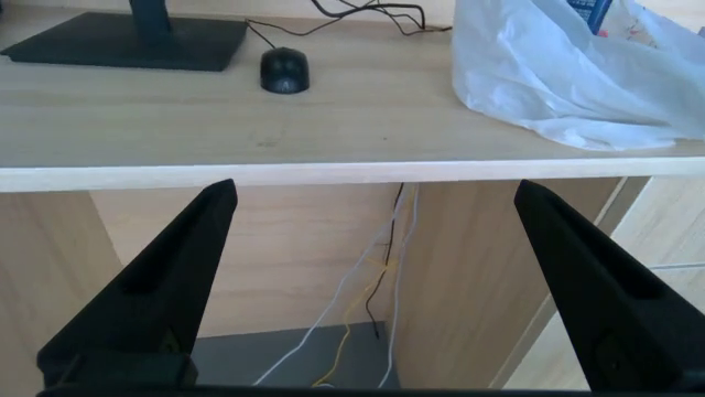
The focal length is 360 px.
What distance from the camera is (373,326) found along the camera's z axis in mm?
1172

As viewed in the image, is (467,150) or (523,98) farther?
(523,98)

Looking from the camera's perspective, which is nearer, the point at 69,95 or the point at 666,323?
the point at 666,323

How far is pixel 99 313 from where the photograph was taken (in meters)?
0.072

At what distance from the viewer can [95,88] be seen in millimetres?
335

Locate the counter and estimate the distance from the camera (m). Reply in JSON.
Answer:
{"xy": [375, 143], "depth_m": 0.291}

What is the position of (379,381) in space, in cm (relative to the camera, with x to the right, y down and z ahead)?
(8.8, 50.9, 107.6)

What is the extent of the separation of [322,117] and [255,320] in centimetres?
94.8

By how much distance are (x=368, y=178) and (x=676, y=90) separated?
23.4cm

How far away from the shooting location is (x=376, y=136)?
0.302 meters

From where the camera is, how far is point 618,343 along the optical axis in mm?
79

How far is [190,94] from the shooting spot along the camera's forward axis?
1.120 ft

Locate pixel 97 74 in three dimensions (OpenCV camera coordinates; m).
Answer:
(-0.254, -0.137, 0.361)

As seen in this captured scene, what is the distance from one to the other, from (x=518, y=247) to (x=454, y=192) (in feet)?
0.643

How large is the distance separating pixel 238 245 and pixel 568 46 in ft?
2.656

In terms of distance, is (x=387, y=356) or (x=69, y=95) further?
(x=387, y=356)

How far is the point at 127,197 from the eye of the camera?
2.584 ft

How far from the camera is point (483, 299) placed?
0.600 m
